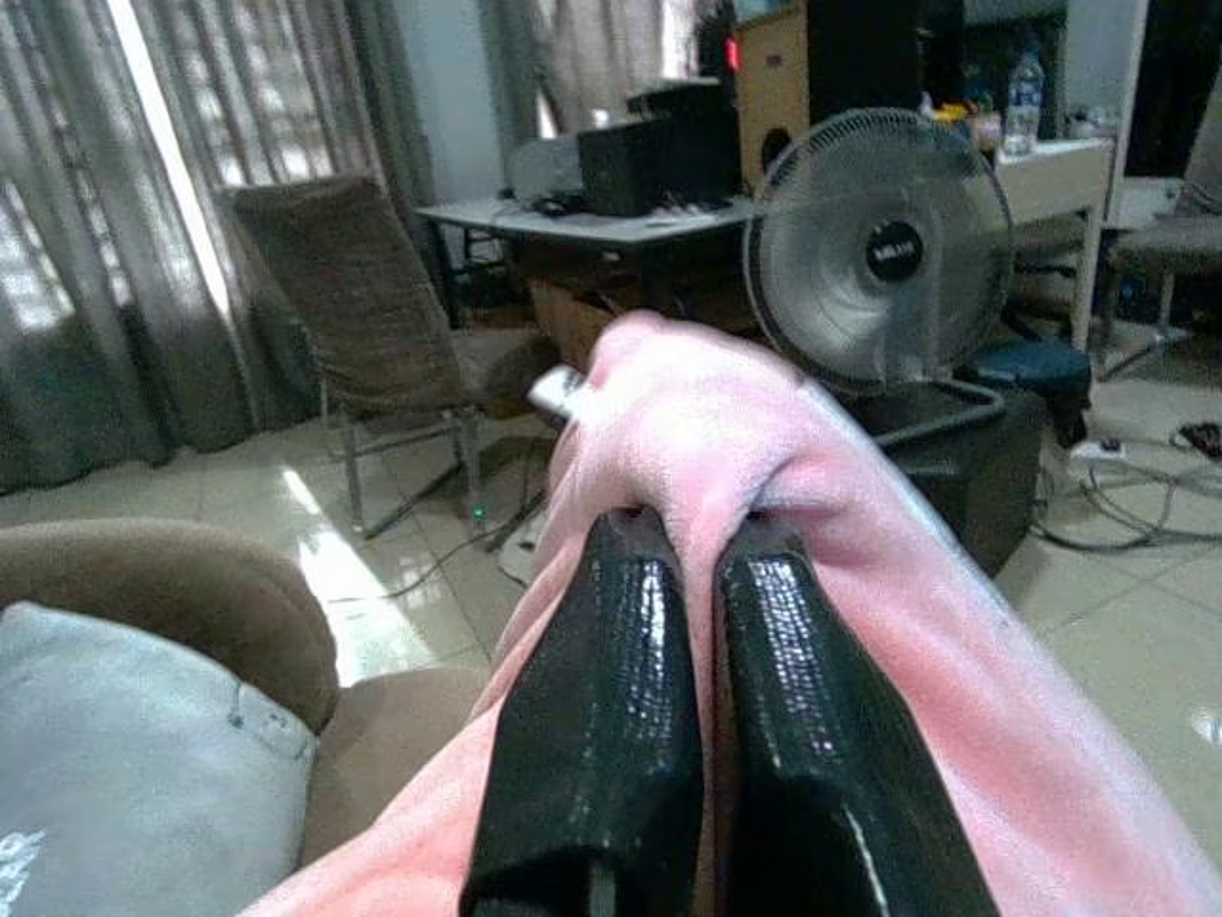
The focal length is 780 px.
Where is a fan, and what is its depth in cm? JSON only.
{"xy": [875, 247], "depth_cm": 116.5}
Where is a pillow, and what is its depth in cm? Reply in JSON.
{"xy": [155, 778], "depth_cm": 53.2}
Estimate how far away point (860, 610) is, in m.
0.101
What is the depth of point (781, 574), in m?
0.073
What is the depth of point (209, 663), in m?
0.661
